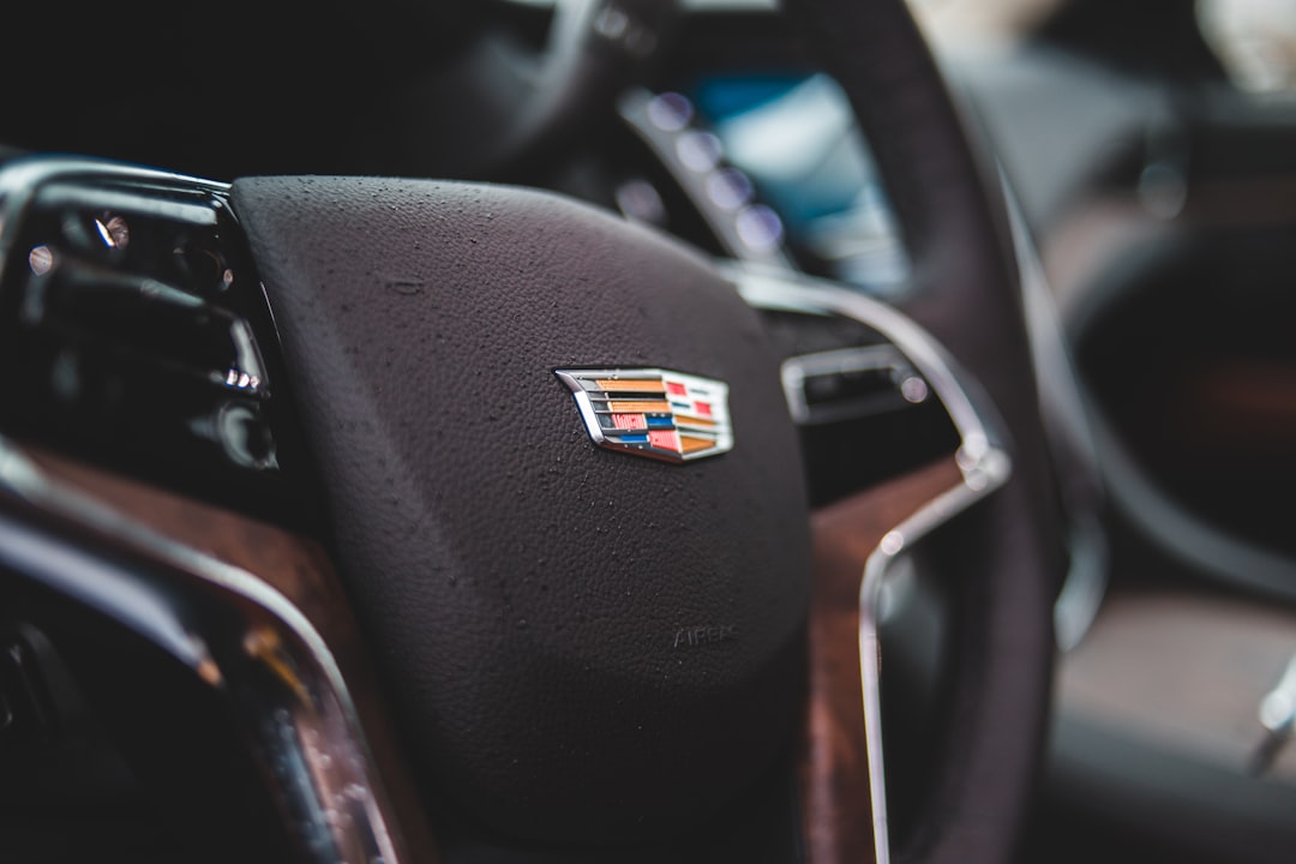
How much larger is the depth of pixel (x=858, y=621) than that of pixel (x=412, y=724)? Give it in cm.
Depth difference is 11.6 centimeters.

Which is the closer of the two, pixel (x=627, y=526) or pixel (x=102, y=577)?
pixel (x=102, y=577)

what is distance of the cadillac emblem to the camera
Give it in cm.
Roughly 42.0 centimeters.

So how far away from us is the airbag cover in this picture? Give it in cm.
38.8 centimeters.

